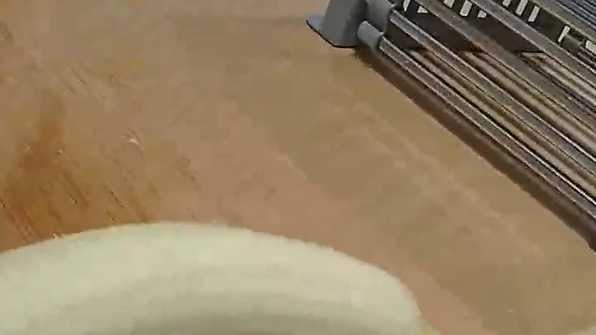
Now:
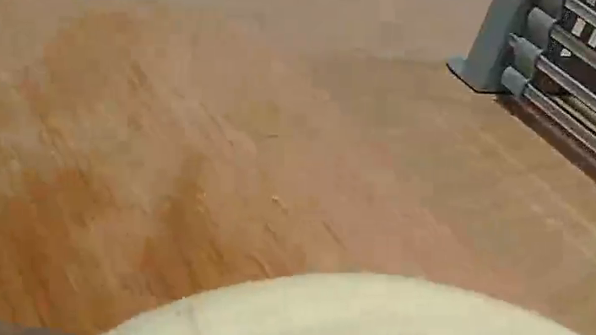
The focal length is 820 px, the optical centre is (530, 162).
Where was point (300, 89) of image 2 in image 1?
[156, 44]
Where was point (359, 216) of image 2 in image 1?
[208, 155]
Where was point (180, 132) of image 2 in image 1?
[38, 81]
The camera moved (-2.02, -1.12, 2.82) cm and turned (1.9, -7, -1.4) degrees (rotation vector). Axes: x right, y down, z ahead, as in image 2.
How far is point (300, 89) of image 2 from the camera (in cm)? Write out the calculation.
In image 1: (156, 44)
Lens distortion: too large to triangulate
Estimated depth ≈ 29.5 cm
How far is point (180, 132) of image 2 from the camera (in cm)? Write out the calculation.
In image 1: (38, 81)
Lens distortion: too large to triangulate
Estimated depth ≈ 23.7 cm
